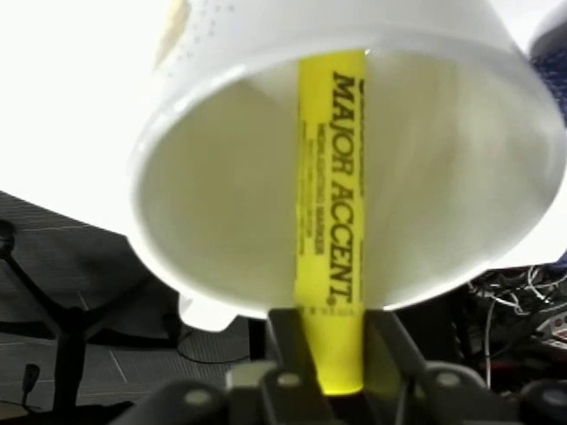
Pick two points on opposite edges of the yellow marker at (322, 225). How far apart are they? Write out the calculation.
Physical size ≈ 1.7 cm
Edges: (296, 225), (364, 225)
Size in pixels = 364 - 296 = 68 px
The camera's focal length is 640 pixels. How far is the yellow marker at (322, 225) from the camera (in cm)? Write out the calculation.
Distance = focal length × physical size / size in pixels = 640 × 1.7 / 68 = 16.0 cm
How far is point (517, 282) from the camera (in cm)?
167.1
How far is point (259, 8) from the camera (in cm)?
11.4
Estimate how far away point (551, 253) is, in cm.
32.1
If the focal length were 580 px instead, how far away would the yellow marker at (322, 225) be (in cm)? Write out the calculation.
Distance = focal length × physical size / size in pixels = 580 × 1.7 / 68 = 14.5 cm
